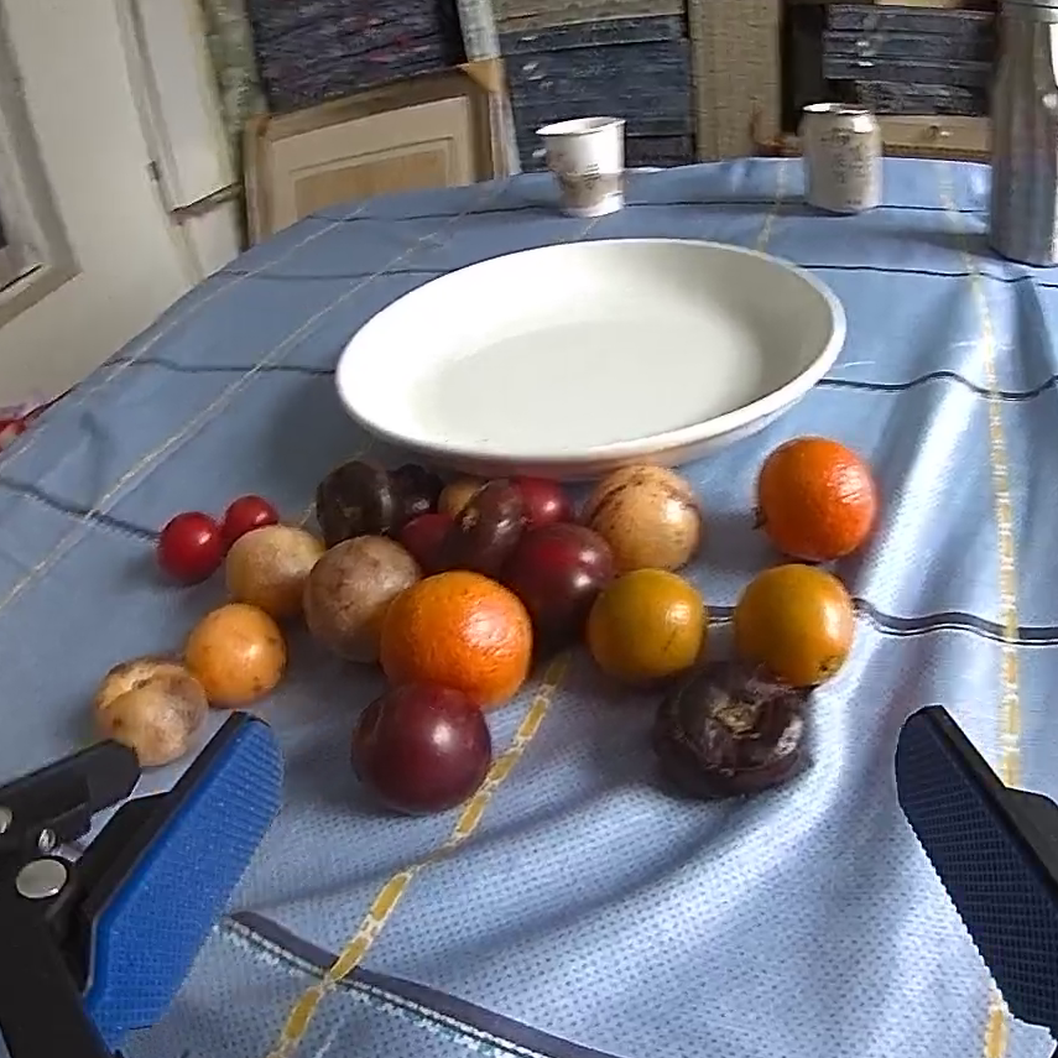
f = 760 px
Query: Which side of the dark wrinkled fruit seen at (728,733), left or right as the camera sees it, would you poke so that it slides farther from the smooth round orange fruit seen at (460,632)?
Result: Left
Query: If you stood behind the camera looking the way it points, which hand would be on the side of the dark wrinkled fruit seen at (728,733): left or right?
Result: Right
